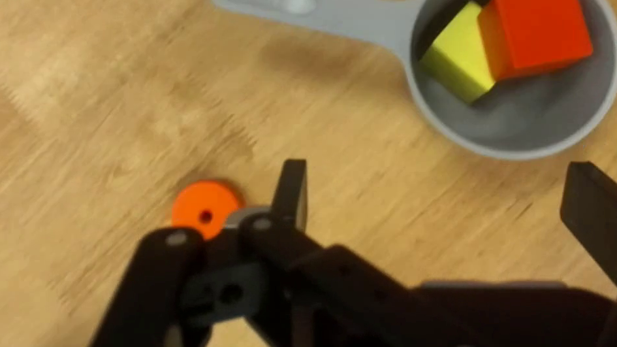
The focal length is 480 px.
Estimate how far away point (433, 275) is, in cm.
24.6
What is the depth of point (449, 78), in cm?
23.5
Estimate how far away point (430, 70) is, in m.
0.24
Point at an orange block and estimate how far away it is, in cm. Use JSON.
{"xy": [533, 25], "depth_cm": 19.1}
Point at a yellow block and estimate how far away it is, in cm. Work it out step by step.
Location: (454, 61)
Endpoints: (443, 29), (490, 71)
Span in pixels = √((490 − 443)² + (71 − 29)²) = 63 px
True span ≈ 2.9 cm
Depth = focal length × true span / span in pixels = 480 × 2.9 / 63 = 22.1 cm
